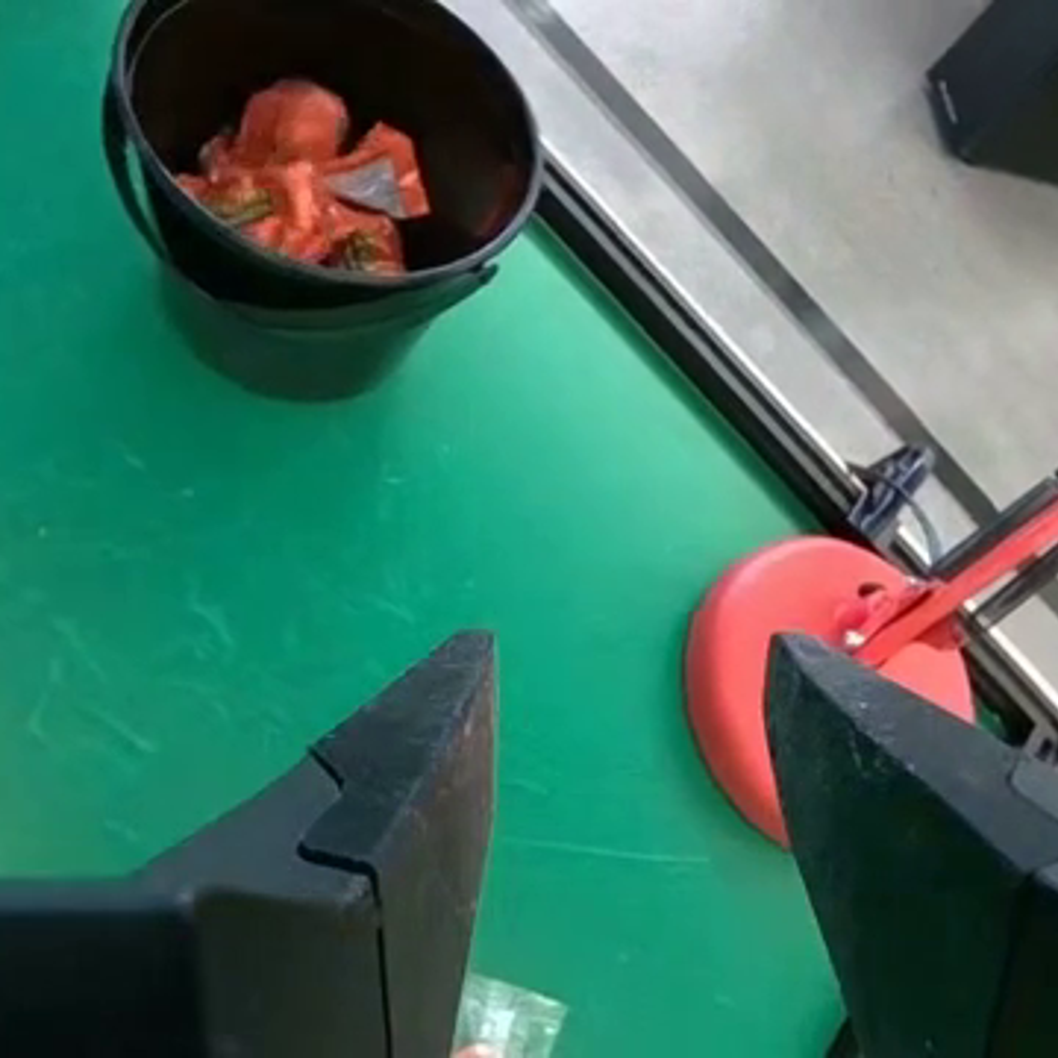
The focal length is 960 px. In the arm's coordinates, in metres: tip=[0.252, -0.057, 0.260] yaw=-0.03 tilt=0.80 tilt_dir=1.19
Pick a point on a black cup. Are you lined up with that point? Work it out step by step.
Black cup: at (318, 327)
Spot straight below the gripper: (338, 838)
Error right in the picture ≈ -0.032 m
Error up in the picture ≈ 0.163 m
Picture right, in the arm's axes = (cos(yaw), sin(yaw)) = (cos(-0.03), sin(-0.03)) = (1.000, -0.030)
Picture up, in the arm's axes = (-sin(yaw), cos(yaw)) = (0.030, 1.000)
Move = error right · picture right + error up · picture up = -0.032 · (1.000, -0.030) + 0.163 · (0.030, 1.000) = (-0.027, 0.164) m
Goal = tip + move = (0.252, -0.057) + (-0.027, 0.164) = (0.225, 0.107) m
Distance to move = √((-0.027)² + 0.164²) = 0.166 m
Lined up (within 0.02 m)? 0.166 ≥ 0.02, so no
